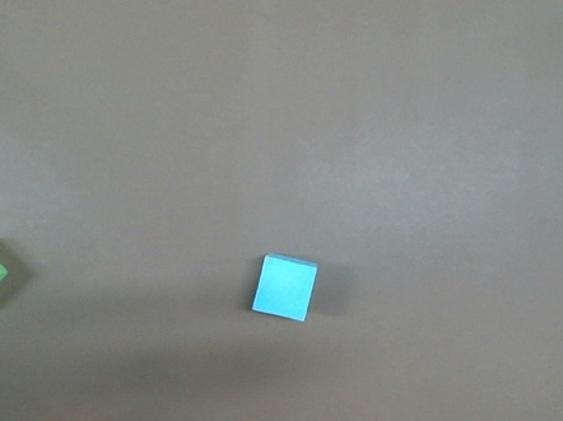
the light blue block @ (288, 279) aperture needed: 5.7 centimeters
